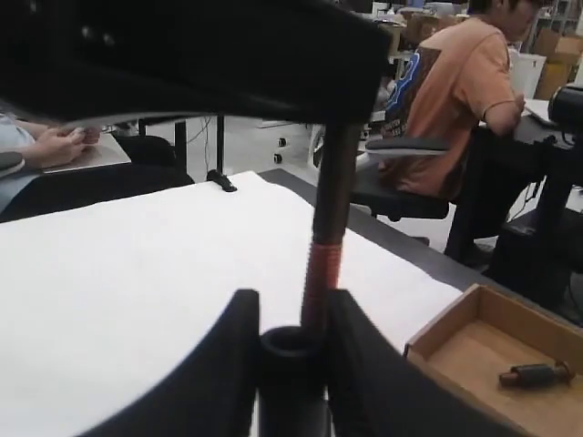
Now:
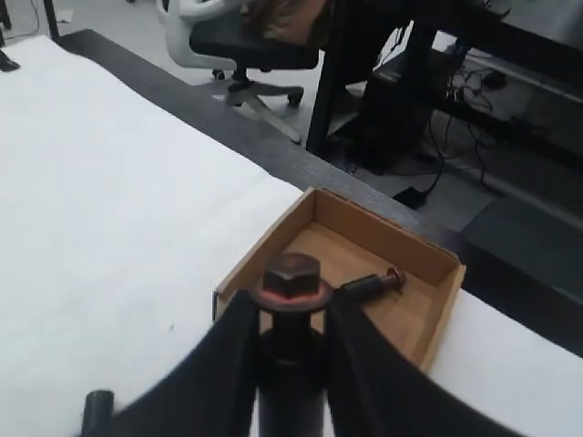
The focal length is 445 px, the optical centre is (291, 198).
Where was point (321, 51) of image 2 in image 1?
[451, 204]
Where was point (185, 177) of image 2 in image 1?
[362, 271]
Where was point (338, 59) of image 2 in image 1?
[470, 210]
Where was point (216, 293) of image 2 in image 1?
[407, 345]
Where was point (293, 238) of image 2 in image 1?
[460, 326]
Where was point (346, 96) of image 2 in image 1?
[475, 249]
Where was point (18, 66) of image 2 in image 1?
[236, 189]
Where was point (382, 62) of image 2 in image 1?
[512, 218]
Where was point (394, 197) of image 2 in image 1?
hidden
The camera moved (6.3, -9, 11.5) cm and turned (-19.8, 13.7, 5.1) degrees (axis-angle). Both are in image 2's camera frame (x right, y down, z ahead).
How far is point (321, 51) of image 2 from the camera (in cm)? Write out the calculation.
In image 1: (451, 204)
Lens distortion: small
With the camera's turn undone = (451, 204) rotated by (19.8, -13.7, -5.1) degrees = (336, 38)
Disparity in x = 336 - 321 = 15 px
Pixels from centre = 336 - 291 = 45 px
Depth = (focal length · move right - pixels from centre · move ahead) / disparity = (445 · 6.3 - 45 · 11.5) / 15 = (2803.5 - 517.5) / 15 = 2286 / 15 = 152.4 cm
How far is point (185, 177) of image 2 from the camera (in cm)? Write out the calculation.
In image 1: (362, 271)
Lens distortion: small
With the camera's turn undone = (362, 271) rotated by (19.8, -13.7, -5.1) degrees = (253, 113)
Disparity in x = 253 - 185 = 68 px
Pixels from centre = 253 - 291 = -38 px
Depth = (focal length · move right - pixels from centre · move ahead) / disparity = (445 · 6.3 - (-38) · 11.5) / 68 = (2803.5 - (-437)) / 68 = 3240.5 / 68 = 47.7 cm
